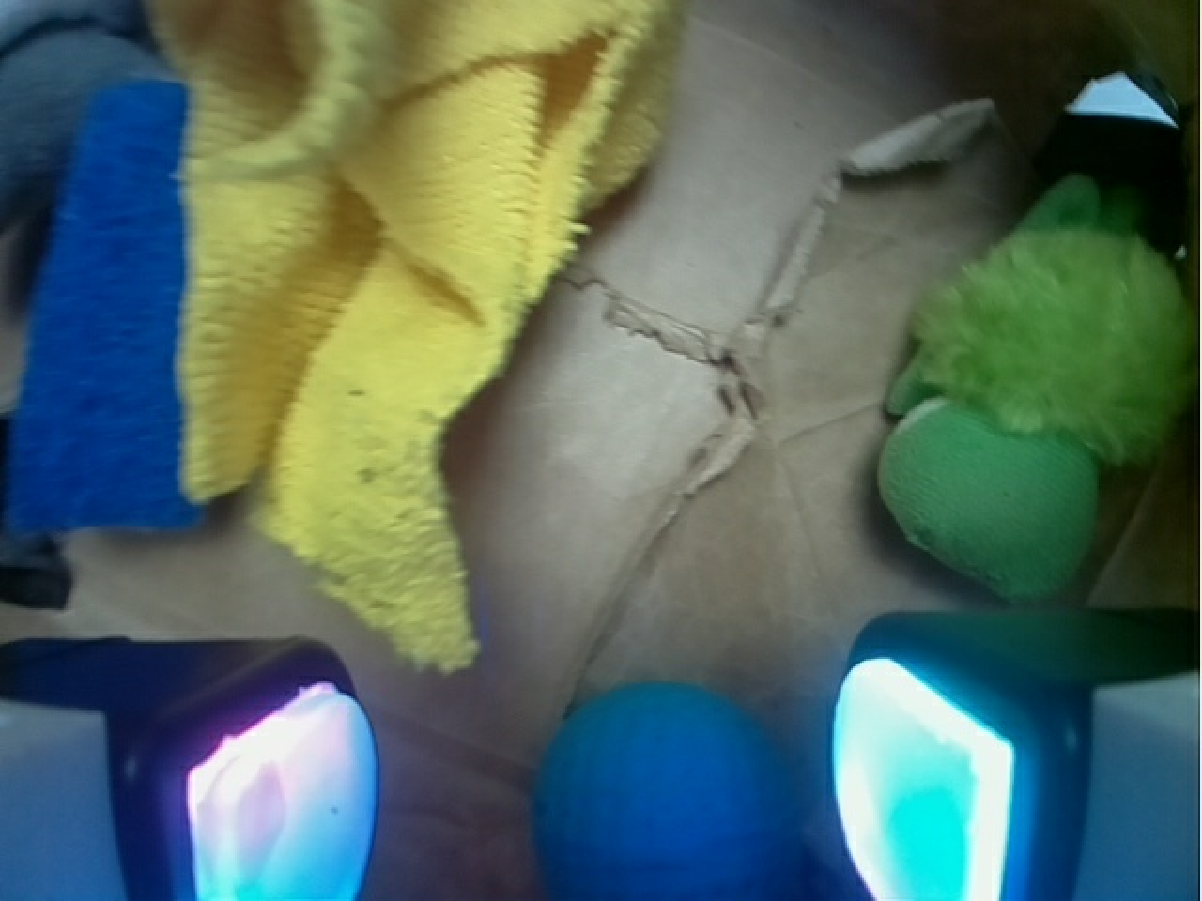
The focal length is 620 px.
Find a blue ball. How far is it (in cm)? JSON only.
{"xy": [662, 787], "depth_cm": 7.8}
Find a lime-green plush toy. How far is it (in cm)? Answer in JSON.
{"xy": [1048, 374], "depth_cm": 9.2}
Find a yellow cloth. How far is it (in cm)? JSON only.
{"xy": [402, 158], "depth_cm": 8.3}
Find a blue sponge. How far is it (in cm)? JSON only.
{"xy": [98, 427], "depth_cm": 8.8}
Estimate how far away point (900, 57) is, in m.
0.124
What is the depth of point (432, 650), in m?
0.080
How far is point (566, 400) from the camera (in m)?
0.119
